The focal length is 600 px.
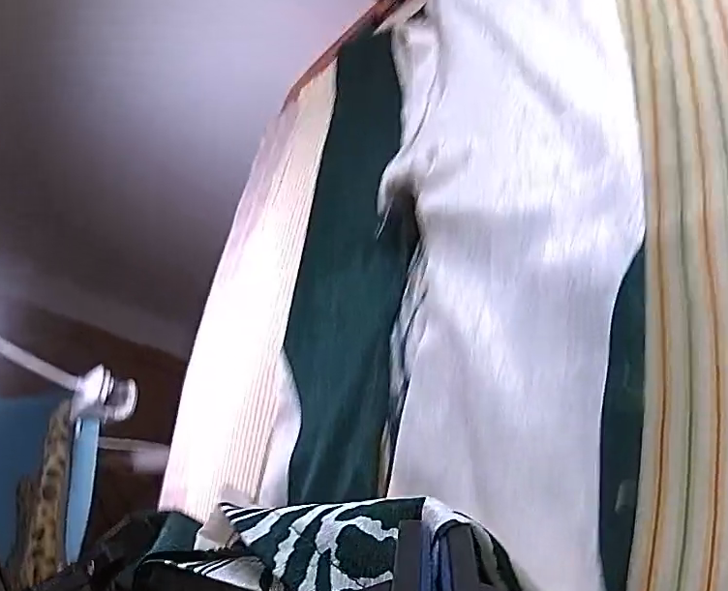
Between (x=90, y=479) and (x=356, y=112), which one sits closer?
(x=356, y=112)

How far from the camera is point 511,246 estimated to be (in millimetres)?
209

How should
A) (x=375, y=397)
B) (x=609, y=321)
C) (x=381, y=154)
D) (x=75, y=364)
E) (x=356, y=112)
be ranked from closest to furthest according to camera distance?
(x=609, y=321), (x=375, y=397), (x=381, y=154), (x=356, y=112), (x=75, y=364)

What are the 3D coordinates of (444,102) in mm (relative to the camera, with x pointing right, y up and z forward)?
(41, 106, 308)

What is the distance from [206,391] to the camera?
492 mm

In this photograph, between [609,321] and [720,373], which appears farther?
[609,321]

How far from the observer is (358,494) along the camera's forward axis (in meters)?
0.231

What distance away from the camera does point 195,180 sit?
102.4 cm

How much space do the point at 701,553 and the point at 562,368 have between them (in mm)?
70

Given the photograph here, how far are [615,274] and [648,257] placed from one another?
11 millimetres

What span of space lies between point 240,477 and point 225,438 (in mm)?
61

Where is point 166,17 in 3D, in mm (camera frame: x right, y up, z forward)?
(-252, 361, 672)

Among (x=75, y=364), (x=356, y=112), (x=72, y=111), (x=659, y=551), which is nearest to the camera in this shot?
(x=659, y=551)

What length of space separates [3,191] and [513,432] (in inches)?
53.75

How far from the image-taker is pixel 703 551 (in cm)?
10.9

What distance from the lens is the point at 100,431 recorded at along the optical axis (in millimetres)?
798

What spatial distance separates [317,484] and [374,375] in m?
0.057

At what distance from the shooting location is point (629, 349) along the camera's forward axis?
0.153m

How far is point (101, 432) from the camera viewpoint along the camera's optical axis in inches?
32.76

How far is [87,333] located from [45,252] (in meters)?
0.336

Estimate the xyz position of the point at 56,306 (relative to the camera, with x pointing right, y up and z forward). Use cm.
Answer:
(-96.2, 0.1, 168.8)

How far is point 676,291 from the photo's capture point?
0.149 meters
